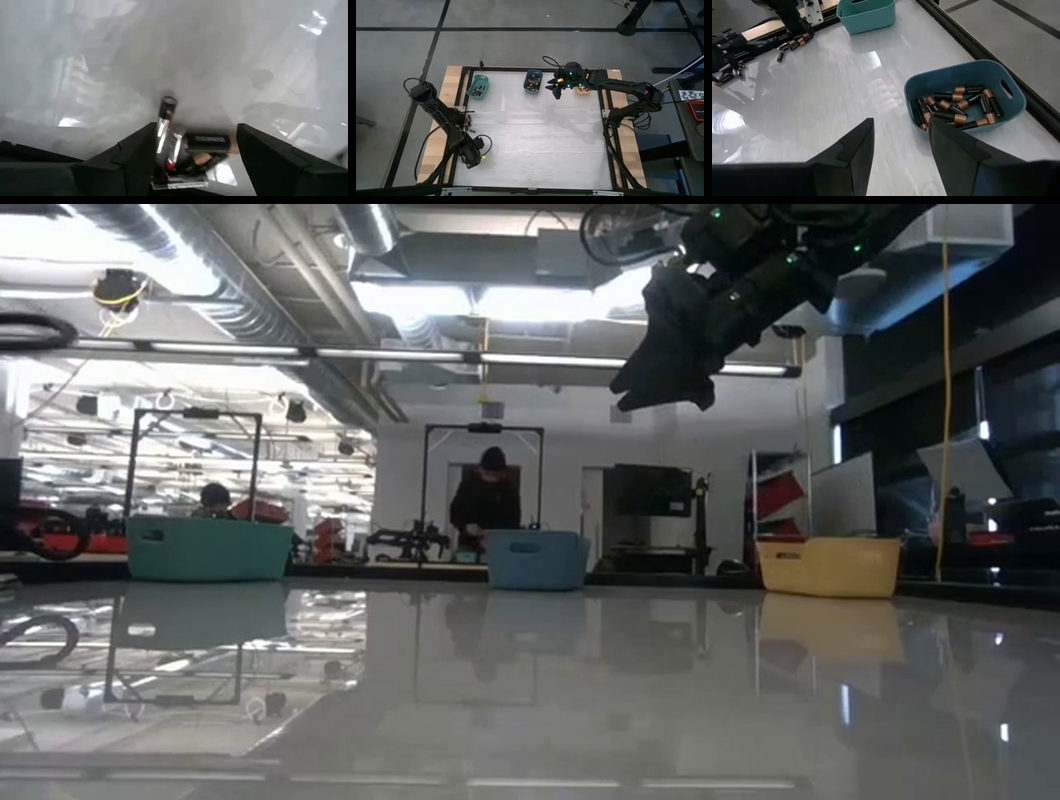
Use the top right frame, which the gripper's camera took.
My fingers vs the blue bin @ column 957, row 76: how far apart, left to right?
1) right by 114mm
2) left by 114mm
1
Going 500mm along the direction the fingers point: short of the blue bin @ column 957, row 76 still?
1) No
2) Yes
1
